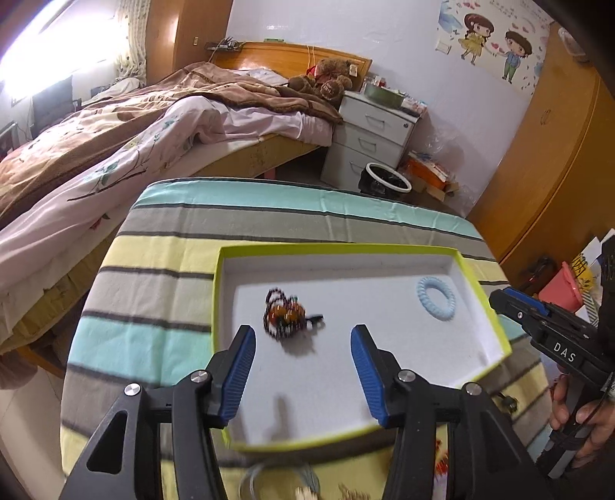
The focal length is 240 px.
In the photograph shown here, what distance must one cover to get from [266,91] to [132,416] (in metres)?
1.320

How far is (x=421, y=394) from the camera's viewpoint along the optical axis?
0.211 ft

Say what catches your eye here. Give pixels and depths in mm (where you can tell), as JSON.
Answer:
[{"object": "dark bead bracelet", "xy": [285, 319]}, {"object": "green-rimmed tray", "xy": [338, 248], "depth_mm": 216}]

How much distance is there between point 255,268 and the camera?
0.206 metres

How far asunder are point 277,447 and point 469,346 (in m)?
0.222

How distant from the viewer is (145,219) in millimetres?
225

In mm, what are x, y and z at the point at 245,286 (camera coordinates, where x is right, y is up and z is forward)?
(-52, -15, 200)

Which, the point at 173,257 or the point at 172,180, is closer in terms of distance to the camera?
the point at 173,257

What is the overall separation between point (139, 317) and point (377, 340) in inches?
7.91

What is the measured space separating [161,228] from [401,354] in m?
0.271

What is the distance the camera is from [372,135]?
3.387 feet

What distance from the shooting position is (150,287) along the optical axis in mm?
174

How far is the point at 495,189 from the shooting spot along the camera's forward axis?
1019mm

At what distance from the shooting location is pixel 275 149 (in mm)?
843

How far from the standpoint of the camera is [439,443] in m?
0.134

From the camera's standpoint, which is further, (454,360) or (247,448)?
(454,360)

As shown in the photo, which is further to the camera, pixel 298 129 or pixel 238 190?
pixel 298 129

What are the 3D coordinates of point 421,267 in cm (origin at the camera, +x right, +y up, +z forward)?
(14.0, 0.2, 25.9)
